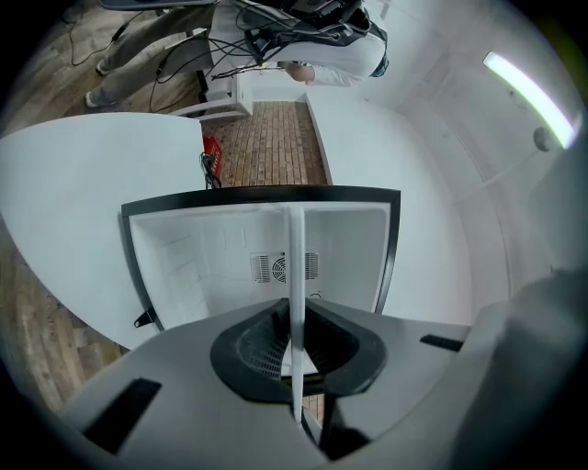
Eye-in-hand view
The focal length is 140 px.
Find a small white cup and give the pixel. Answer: I can't spot any small white cup.
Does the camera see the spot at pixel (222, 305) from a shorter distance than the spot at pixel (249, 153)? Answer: Yep
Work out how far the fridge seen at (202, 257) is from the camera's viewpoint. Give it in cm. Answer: Around 35.9 cm.
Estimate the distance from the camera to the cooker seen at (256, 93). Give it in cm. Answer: The camera can't see the cooker from here.
